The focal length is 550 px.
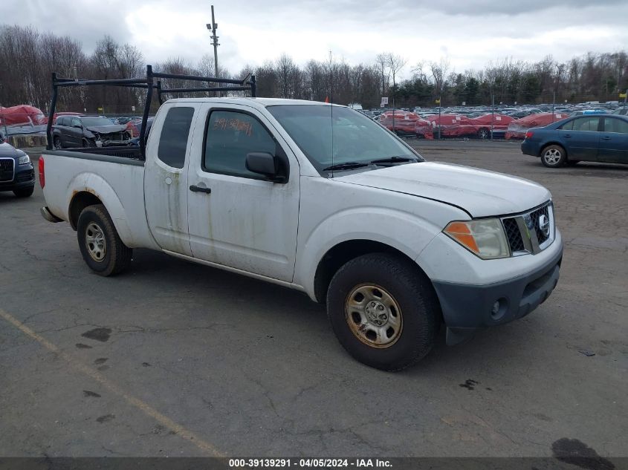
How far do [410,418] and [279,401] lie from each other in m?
0.82

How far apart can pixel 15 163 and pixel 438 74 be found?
207ft

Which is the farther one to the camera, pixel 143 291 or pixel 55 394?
pixel 143 291

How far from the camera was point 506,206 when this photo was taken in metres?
3.56

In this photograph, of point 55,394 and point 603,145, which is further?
point 603,145

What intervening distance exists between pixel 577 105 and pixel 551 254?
37.8 metres

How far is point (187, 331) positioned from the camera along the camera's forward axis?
4.54 m

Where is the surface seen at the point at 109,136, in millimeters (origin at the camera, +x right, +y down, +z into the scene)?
(-8817, -4264, 23531)

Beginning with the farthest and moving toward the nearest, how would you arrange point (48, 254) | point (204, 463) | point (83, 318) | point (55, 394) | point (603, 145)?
1. point (603, 145)
2. point (48, 254)
3. point (83, 318)
4. point (55, 394)
5. point (204, 463)

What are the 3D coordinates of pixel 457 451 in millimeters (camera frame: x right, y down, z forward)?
(775, 1169, 2947)

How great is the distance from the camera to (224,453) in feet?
9.65

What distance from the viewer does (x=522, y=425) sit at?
318cm

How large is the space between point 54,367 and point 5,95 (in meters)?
57.8

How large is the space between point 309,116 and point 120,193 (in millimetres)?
2154

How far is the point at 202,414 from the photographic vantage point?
3.30 metres

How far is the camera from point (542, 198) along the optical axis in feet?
13.1

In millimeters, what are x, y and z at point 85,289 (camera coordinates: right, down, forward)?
(-2345, 565, 5605)

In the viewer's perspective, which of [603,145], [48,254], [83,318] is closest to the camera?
[83,318]

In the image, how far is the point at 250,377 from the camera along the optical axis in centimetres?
375

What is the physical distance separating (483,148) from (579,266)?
18384mm

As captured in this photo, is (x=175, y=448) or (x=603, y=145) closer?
(x=175, y=448)

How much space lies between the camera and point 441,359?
4.01 metres

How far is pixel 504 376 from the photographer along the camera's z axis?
3.76 m
